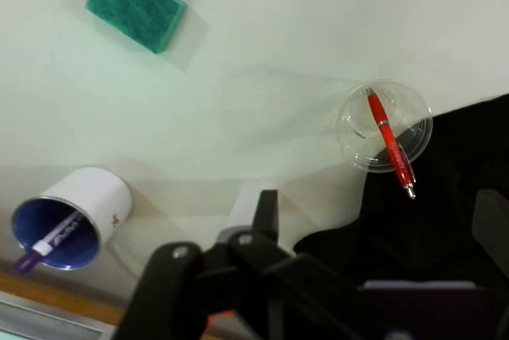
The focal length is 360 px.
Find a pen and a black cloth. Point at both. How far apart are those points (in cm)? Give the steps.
Pen: pixel (388, 137), depth ~ 39.0 cm
Black cloth: pixel (491, 154), depth ~ 42.5 cm
Difference across the image ~ 12.9 cm
Depth difference = 42.5 - 39.0 = 3.5 cm
Distance = sqrt(difference across the image**2 + depth difference**2) = sqrt(12.9**2 + 3.5**2) = 13.4 cm
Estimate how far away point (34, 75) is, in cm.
41.8
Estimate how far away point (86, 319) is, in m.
0.42
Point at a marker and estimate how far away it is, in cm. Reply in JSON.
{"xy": [57, 240], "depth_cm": 39.8}
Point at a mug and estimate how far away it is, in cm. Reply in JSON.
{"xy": [102, 196], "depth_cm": 43.2}
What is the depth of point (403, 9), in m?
0.38
